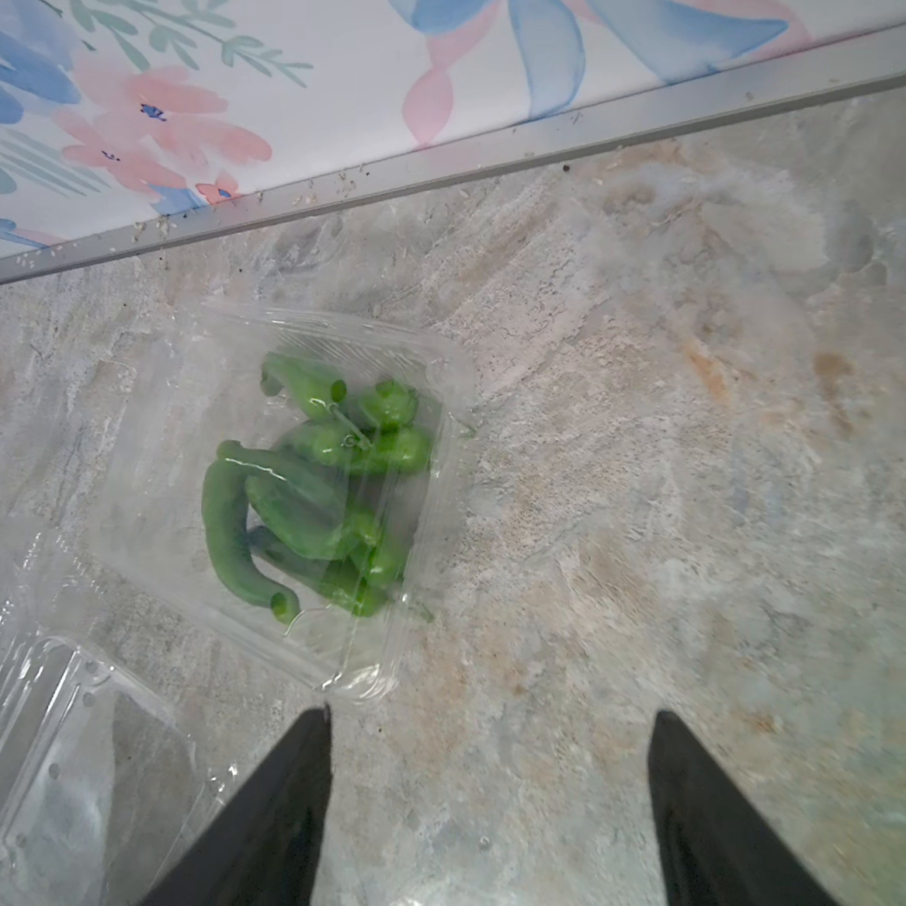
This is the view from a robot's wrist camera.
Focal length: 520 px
fingertip-to-pepper at (x=222, y=503) lateral offset = Left by 5 in
forward reach from the gripper tips to the pepper at (x=222, y=503) = 6 in
